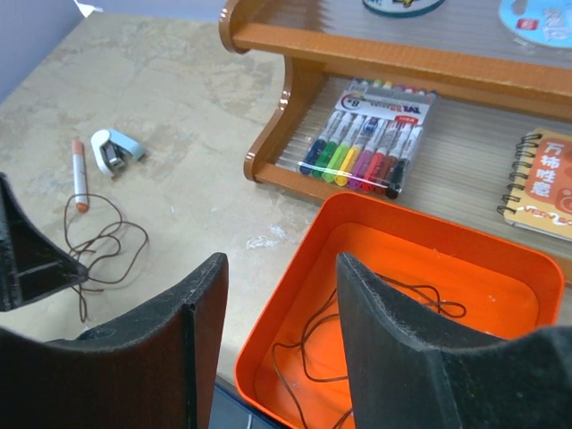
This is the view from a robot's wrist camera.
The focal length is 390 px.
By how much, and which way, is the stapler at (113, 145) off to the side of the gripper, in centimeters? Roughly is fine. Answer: left by 22 centimeters
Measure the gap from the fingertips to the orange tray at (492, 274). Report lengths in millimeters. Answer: 252 millimeters
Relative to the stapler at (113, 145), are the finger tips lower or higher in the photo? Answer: lower
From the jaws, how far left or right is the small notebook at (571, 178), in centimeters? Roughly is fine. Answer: right by 24 centimeters
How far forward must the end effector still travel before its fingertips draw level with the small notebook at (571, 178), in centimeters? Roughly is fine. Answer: 15 centimeters
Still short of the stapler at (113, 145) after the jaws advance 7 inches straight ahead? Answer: yes
